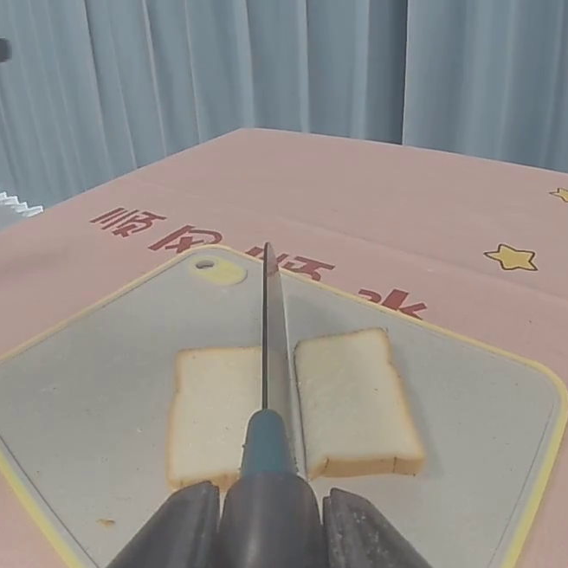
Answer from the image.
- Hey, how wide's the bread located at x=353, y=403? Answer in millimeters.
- approx. 45 millimeters
